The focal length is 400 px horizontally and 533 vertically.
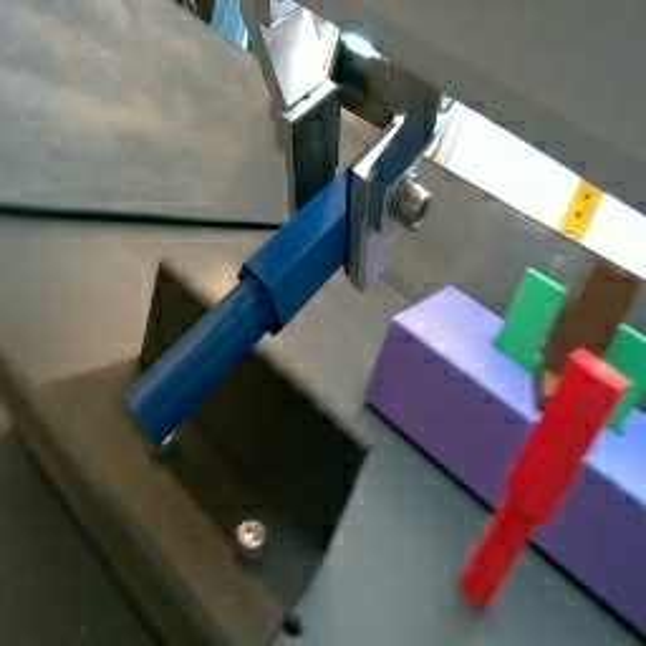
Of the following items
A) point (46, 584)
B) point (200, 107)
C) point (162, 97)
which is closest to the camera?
point (46, 584)

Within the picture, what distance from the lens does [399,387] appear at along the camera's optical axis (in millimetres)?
269

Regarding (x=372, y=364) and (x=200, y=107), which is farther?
(x=200, y=107)

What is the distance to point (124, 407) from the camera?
0.173 m

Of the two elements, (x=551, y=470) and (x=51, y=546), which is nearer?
(x=51, y=546)

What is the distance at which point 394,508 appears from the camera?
0.213 m

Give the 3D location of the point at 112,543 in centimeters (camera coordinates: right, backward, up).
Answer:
(-5.0, -9.5, -4.1)

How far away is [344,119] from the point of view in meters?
0.605

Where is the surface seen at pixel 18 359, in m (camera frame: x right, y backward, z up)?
(-0.135, -0.177, -0.013)

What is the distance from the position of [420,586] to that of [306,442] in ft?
0.254

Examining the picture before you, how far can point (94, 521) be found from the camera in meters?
0.098

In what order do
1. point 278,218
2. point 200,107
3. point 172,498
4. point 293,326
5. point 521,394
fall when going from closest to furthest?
point 172,498 → point 521,394 → point 293,326 → point 200,107 → point 278,218

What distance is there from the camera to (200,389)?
109 mm

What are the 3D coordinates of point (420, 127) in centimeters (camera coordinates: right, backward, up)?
(2.9, -10.9, 4.1)

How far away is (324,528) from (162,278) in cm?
11.4

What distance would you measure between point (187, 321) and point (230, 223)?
0.292m

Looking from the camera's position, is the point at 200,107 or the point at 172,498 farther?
the point at 200,107

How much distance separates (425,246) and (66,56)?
1.439 feet

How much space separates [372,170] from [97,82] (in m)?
0.330

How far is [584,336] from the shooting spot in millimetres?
286

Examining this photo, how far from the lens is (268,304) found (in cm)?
12.1

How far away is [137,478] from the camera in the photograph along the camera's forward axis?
0.488 ft

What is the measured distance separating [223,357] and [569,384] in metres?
0.137
